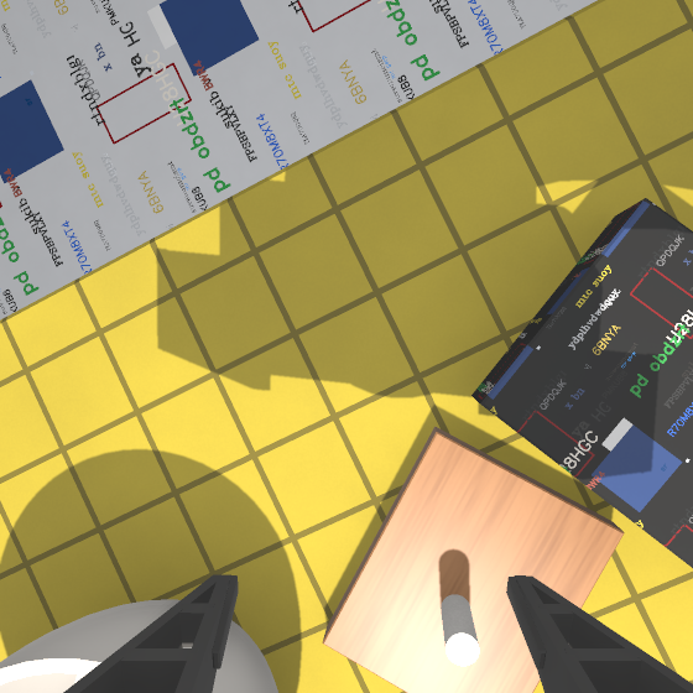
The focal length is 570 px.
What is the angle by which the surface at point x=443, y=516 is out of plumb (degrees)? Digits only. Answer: 90
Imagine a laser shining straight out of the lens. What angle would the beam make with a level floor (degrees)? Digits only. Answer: 84
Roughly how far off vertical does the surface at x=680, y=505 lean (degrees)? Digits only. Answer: 90
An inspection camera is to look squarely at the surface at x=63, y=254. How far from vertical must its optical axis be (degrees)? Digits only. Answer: 0
